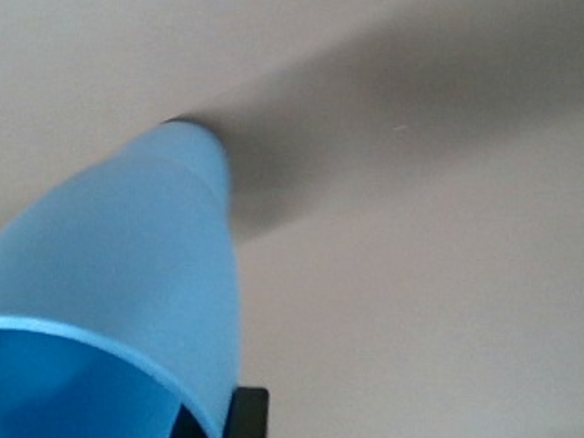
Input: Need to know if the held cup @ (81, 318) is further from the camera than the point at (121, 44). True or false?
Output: false
